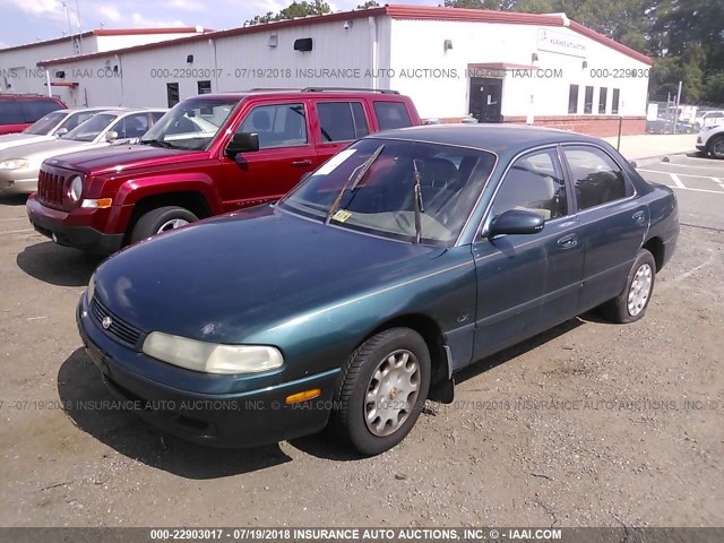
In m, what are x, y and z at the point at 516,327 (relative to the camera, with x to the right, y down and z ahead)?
(0.97, 0.35, 3.80)

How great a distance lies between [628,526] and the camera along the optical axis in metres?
2.76

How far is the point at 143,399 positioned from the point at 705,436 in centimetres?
312

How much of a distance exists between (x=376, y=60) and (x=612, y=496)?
47.4ft

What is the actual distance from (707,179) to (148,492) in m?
15.1

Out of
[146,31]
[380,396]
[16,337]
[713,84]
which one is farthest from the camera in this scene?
[713,84]

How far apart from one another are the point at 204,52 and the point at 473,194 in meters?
21.0

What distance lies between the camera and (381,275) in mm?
3090

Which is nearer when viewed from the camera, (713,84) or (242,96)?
(242,96)

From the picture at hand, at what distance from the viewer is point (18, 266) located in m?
6.41

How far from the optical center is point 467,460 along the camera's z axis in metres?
3.20

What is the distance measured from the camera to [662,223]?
201 inches

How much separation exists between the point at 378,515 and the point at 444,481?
1.41ft

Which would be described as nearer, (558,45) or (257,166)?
(257,166)

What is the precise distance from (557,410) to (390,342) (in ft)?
4.52

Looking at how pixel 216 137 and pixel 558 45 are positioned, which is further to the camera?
pixel 558 45

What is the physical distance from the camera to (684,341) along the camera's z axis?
4.86m

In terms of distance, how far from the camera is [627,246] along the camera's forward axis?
4.69 metres

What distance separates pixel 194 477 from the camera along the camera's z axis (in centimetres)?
299

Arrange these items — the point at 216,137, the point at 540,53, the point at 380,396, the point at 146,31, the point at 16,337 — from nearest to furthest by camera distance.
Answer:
1. the point at 380,396
2. the point at 16,337
3. the point at 216,137
4. the point at 540,53
5. the point at 146,31

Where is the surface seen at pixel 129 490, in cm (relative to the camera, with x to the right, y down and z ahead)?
(-111, 104, 288)

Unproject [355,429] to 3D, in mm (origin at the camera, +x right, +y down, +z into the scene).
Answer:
(-31, 787, 3020)

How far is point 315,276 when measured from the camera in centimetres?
303
